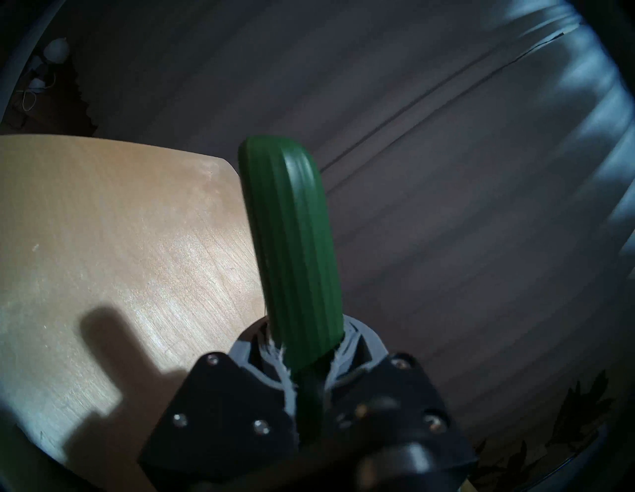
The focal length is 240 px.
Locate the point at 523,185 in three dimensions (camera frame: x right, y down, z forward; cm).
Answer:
(85.7, -23.9, 85.5)

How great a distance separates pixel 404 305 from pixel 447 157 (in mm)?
643

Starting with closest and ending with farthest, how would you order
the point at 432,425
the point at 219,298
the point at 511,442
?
the point at 432,425, the point at 219,298, the point at 511,442

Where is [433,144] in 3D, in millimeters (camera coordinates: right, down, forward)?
(465, -382, 878)

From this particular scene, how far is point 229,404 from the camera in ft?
0.200

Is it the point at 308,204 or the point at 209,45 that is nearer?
the point at 308,204

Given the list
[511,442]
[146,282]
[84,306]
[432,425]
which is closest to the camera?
[432,425]

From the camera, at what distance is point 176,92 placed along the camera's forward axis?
3.125 feet

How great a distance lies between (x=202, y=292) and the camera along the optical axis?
0.209 metres

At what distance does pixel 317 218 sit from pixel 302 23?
3.691ft

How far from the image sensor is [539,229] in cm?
87.2

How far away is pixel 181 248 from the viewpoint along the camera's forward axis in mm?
218

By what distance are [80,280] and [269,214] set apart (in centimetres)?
13.8

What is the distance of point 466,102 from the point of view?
81.9 cm

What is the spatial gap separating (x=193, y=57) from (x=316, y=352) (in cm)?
128.0

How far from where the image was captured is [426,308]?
103.3 centimetres

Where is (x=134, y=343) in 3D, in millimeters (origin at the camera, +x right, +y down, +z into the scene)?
(-111, 62, 135)

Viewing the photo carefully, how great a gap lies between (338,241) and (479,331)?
759mm

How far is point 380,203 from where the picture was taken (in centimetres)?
96.4

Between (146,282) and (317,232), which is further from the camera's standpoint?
(146,282)

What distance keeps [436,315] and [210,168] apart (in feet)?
3.493

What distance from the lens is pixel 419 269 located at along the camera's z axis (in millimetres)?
1005

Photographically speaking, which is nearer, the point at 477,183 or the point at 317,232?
the point at 317,232
